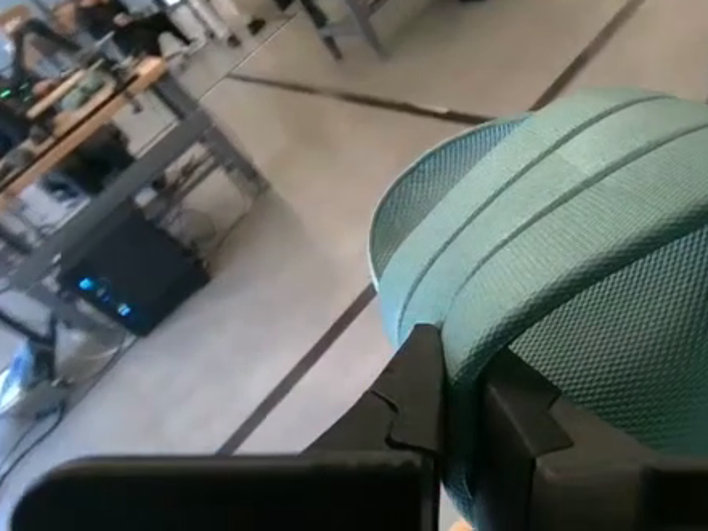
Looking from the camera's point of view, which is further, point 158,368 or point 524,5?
point 524,5

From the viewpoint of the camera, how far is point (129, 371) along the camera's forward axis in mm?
2666

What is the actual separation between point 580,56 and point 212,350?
2.194 meters

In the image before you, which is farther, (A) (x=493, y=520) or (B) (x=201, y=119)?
(B) (x=201, y=119)

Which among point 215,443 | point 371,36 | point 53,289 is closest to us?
point 215,443

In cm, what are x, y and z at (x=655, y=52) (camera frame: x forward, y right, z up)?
(209.5, 130.1, 92.3)

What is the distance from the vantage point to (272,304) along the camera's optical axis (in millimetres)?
2407

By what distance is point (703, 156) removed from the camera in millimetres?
79

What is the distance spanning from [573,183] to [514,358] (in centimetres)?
3.3

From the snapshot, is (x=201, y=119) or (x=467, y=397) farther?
(x=201, y=119)

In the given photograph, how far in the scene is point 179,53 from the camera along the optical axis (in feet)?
18.112

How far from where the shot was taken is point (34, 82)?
2988 mm

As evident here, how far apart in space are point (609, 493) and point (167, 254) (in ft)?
9.358

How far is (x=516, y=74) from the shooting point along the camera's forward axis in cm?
255.1

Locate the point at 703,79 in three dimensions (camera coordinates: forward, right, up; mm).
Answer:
(1839, 1340, 715)

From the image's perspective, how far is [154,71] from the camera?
2.595 m

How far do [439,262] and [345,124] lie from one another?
3.197 m

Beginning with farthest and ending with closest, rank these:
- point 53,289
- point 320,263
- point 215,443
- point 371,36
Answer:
point 371,36
point 53,289
point 320,263
point 215,443

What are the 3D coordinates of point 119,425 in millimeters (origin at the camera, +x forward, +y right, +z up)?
(2417, -1026, -710)

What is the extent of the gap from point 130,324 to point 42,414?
0.647 metres

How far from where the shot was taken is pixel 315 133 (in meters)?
3.320

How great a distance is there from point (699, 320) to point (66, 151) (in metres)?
2.827

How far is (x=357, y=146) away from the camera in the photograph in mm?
2936
